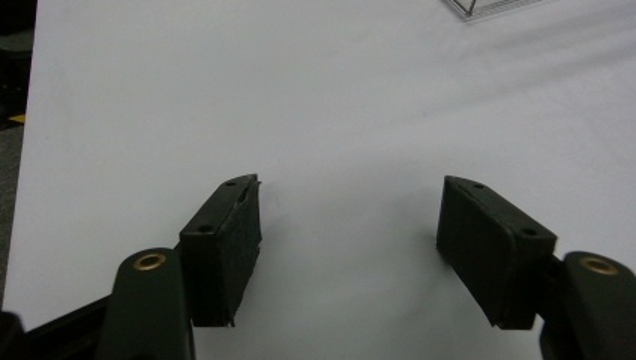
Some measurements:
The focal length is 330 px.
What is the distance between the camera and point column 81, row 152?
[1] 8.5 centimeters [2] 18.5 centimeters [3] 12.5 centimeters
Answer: 3
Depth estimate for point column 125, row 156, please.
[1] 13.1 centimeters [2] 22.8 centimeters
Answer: 1
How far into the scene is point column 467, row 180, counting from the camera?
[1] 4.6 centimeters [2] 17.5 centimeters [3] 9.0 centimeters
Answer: 3
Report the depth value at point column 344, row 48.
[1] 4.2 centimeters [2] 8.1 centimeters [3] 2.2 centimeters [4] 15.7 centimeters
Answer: 4
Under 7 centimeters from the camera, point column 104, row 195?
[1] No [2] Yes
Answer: 1
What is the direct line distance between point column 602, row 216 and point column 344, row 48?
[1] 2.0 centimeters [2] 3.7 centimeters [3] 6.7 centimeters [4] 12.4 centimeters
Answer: 4
